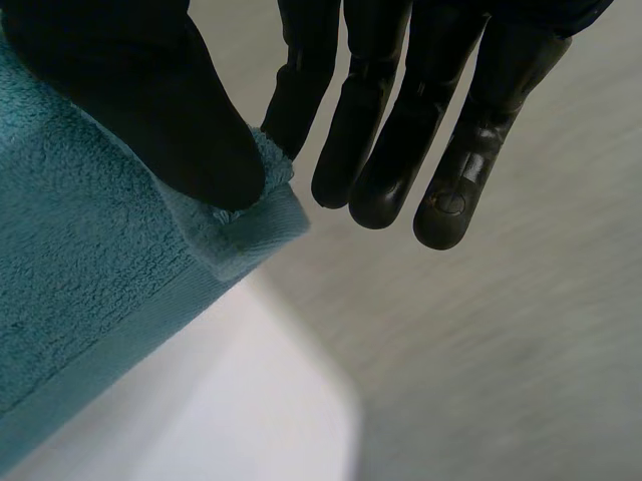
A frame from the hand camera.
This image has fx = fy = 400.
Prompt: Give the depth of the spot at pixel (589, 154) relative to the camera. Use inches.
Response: 20 inches.

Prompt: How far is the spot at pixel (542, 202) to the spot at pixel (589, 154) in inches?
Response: 3 inches.

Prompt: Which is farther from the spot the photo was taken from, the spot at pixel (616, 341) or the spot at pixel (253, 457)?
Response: The spot at pixel (616, 341).

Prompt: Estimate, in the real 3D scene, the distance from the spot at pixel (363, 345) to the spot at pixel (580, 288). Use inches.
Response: 13 inches.

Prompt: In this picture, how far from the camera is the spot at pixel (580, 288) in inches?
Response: 21 inches.

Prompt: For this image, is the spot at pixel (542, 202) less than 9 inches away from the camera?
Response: No.

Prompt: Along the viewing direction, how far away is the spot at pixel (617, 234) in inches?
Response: 20 inches.

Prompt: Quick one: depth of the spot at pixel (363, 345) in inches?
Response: 24 inches.

